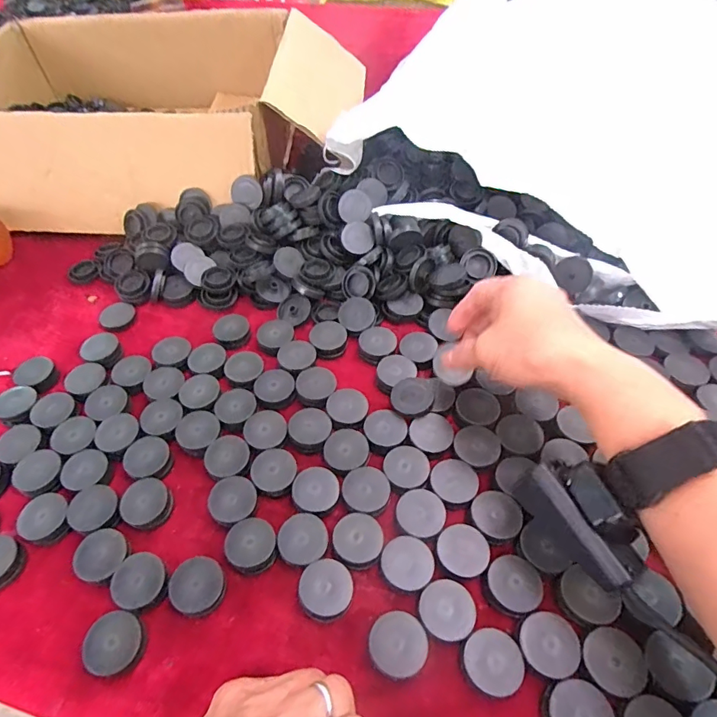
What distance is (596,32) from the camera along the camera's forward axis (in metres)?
0.452

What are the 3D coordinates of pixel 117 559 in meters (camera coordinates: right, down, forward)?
(-0.157, 0.131, 0.282)

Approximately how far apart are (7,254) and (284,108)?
35.0 centimetres

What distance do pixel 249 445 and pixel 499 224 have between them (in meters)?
0.301

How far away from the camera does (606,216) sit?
1.441ft

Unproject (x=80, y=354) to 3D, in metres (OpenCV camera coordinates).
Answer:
(-0.245, -0.003, 0.389)

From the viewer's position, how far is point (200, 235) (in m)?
0.460

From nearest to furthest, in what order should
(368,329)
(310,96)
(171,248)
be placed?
1. (368,329)
2. (171,248)
3. (310,96)

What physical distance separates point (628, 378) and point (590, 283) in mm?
209

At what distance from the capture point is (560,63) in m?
0.457

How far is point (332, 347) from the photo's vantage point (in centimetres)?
39.7

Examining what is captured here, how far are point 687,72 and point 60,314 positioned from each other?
620 mm

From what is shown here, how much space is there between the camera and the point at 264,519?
303mm

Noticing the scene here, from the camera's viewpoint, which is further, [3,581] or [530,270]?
[530,270]

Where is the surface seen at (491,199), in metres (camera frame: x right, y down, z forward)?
(0.137, -0.164, 0.492)

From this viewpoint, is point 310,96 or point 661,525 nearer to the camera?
point 661,525

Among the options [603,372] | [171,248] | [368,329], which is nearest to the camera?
[603,372]

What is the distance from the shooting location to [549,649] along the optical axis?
25.4 cm

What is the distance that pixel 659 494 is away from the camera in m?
0.216

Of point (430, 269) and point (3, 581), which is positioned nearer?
point (3, 581)

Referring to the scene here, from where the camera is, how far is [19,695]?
244 millimetres

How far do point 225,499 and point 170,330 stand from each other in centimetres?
19.1

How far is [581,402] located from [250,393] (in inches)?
9.31
